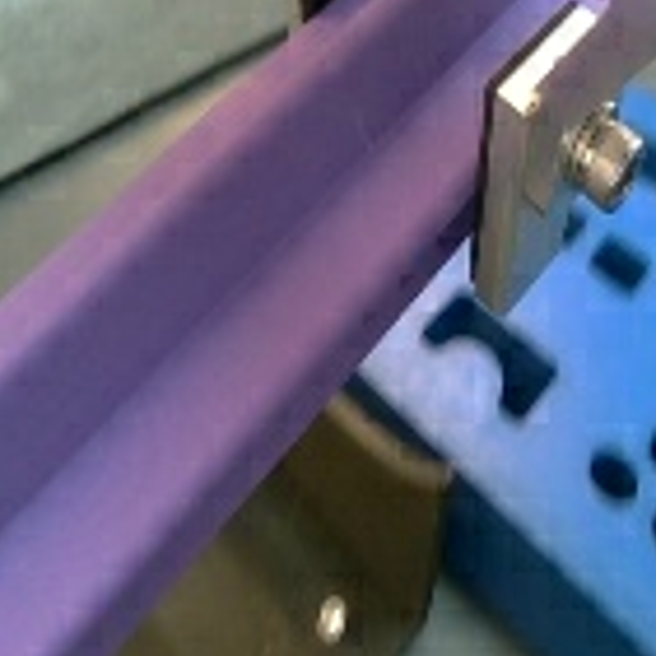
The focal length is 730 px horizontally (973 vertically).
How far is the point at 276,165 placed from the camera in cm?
13.0

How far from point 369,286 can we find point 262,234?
0.02m

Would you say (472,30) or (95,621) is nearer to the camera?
(95,621)

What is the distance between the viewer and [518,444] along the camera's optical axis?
0.866 feet

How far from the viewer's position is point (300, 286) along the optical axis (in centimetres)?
13.0

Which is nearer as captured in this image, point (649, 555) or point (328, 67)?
point (328, 67)

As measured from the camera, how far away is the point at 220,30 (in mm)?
472

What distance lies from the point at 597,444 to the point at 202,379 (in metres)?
0.19

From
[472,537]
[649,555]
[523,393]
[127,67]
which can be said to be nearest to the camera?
[649,555]

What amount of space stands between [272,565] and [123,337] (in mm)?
178

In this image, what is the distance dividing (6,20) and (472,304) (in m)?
0.28

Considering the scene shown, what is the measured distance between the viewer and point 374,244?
0.436ft

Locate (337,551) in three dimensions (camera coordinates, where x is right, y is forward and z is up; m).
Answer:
(0.004, 0.288, -0.066)

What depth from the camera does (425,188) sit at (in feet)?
0.45

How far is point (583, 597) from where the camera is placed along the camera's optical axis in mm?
236

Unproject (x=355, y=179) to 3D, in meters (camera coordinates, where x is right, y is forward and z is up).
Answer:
(0.006, 0.139, 0.022)

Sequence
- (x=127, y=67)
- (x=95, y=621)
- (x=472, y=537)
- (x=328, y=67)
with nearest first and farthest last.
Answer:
1. (x=95, y=621)
2. (x=328, y=67)
3. (x=472, y=537)
4. (x=127, y=67)

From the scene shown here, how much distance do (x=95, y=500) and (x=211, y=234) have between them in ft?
0.12

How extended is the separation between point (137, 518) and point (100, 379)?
0.02 metres

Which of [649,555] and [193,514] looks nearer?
[193,514]

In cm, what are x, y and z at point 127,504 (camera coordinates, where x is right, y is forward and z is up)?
(-3.1, 11.6, -2.1)

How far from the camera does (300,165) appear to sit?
0.13 meters

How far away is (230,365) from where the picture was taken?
0.409 feet
